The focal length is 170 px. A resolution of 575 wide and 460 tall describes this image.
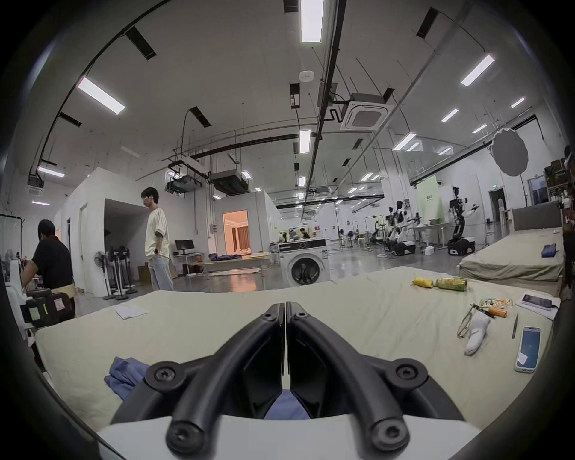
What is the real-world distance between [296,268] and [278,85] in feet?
16.749

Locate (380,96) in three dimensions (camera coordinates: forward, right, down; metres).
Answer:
(2.600, 2.031, -2.943)

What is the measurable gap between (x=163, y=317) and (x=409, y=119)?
9.183 m

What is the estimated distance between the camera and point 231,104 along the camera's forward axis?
435.0cm

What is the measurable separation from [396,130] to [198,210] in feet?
32.351

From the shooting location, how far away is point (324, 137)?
7.088 metres

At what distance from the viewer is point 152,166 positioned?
21.125ft

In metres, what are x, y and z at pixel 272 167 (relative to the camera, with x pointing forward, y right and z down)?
(9.185, -0.860, -3.569)

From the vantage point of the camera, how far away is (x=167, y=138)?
503.5 centimetres

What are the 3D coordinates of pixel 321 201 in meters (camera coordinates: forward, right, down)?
(8.240, 1.646, -1.435)

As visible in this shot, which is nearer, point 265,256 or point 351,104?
point 265,256

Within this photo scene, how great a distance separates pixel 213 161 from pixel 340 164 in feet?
22.908

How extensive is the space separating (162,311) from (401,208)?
18.161 ft

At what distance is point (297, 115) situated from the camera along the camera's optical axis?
5342mm

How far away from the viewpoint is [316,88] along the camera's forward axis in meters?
4.091

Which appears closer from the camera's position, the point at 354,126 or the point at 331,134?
the point at 354,126

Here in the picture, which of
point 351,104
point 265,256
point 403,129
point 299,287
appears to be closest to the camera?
point 299,287

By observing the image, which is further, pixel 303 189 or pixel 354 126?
pixel 303 189

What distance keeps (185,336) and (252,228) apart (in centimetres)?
668.5

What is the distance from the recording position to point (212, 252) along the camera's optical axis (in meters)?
6.513

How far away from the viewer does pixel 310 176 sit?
779.5 cm

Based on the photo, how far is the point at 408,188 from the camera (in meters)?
6.026

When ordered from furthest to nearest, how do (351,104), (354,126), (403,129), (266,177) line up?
(266,177)
(403,129)
(354,126)
(351,104)
